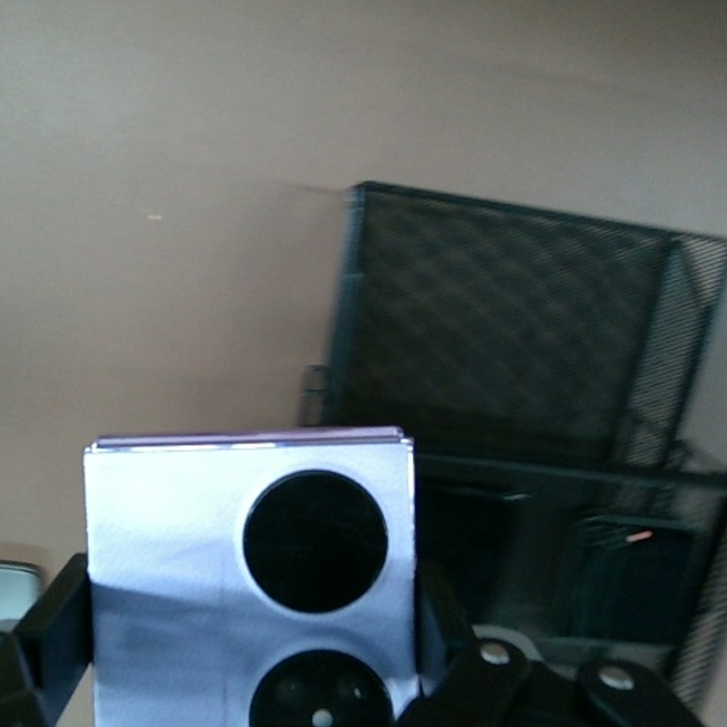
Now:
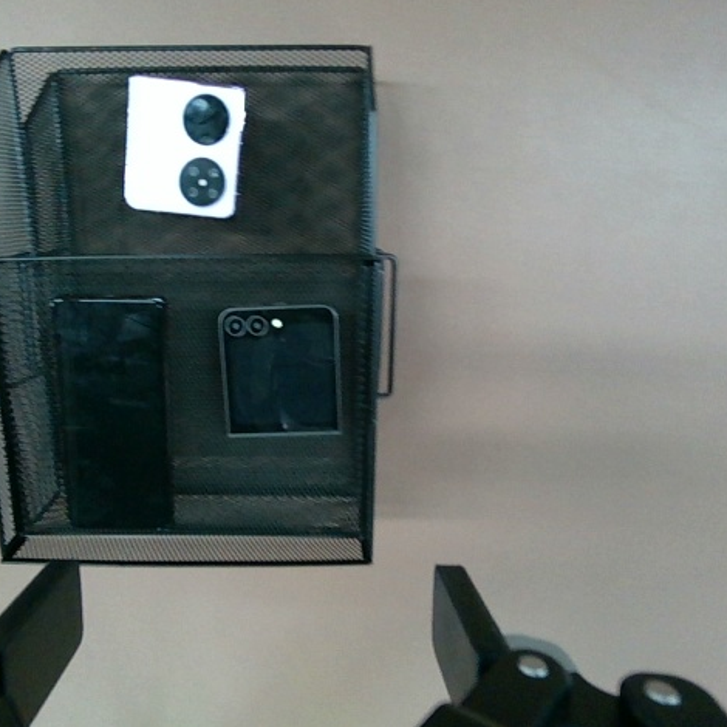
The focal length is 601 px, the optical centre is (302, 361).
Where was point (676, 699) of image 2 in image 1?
on the gripper
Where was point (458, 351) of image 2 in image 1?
hidden
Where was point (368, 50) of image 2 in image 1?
out of view
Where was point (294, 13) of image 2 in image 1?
[620, 168]
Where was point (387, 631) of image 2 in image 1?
out of view
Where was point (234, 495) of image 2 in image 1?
hidden
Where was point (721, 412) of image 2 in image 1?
out of view
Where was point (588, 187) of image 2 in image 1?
out of view
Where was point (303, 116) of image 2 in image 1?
[603, 273]
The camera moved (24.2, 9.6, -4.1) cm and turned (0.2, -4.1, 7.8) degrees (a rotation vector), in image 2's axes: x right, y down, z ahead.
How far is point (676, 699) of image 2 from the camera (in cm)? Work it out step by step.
Match in image 1: it moves with the camera, so can't triangulate
Depth by eye ≈ 9.3 cm
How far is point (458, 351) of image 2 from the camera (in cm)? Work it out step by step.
Match in image 1: hidden, so can't triangulate
Depth by eye ≈ 50.7 cm
